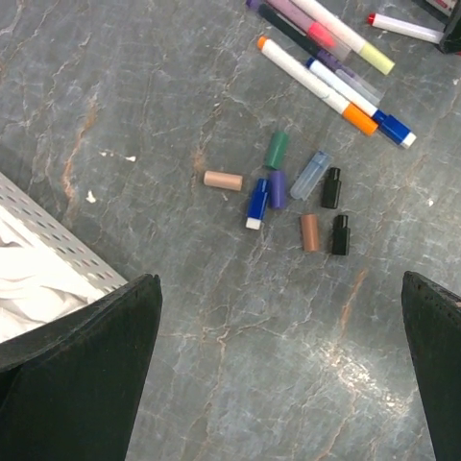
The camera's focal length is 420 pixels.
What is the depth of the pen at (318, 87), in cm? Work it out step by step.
Actual size ≈ 12.3 cm
Endpoints: (258, 40), (374, 131)
Size in the image = √((374 - 258)² + (131 - 40)²) = 147 px
Distance = focal length × actual size / size in the image = 420 × 12.3 / 147 = 35.1 cm
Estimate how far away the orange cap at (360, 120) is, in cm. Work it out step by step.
Actual size ≈ 3.0 cm
Endpoints: (346, 109), (374, 131)
Size in the image = √((374 - 346)² + (131 - 109)²) = 36 px
Distance = focal length × actual size / size in the image = 420 × 3.0 / 36 = 35.0 cm
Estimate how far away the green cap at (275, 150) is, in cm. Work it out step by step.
Actual size ≈ 3.3 cm
Endpoints: (271, 168), (281, 130)
Size in the image = √((281 - 271)² + (168 - 130)²) = 39 px
Distance = focal length × actual size / size in the image = 420 × 3.3 / 39 = 35.5 cm
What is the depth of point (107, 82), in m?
0.35
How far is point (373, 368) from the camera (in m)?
0.35
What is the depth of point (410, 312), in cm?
13.7
